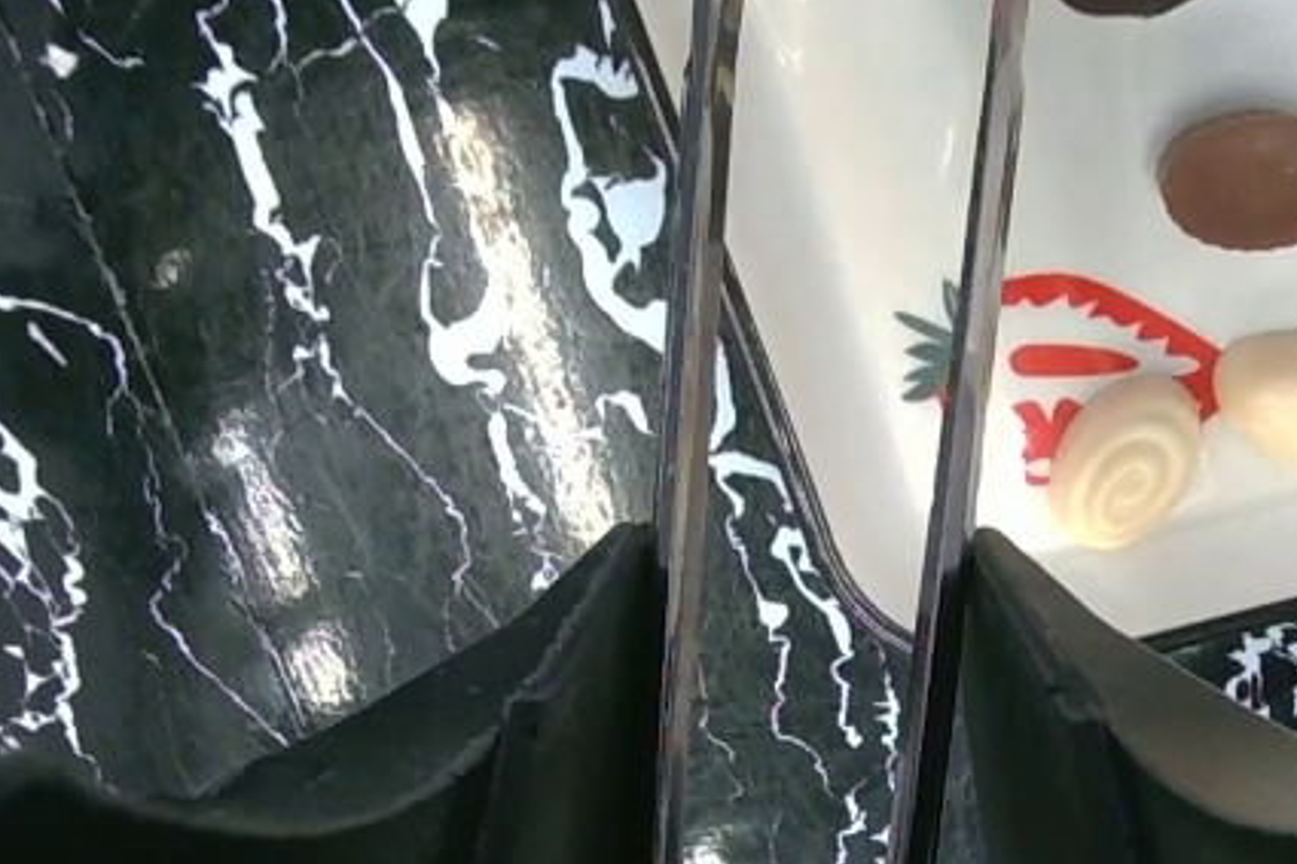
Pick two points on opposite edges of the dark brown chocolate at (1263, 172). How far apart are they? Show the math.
Physical span ≈ 2.4 cm
Opposite edges: (1263, 114), (1263, 248)
Apparent span = 248 − 114 = 134 px
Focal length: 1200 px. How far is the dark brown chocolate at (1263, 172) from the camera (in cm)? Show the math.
Depth = focal length × physical span ÷ apparent span = 1200 × 2.4 ÷ 134 = 21.5 cm
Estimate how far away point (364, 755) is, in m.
0.079
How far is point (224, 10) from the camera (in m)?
0.242
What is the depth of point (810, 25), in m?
0.229
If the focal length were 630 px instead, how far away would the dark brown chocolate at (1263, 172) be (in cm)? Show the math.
Depth = focal length × physical span ÷ apparent span = 630 × 2.4 ÷ 134 = 11.3 cm
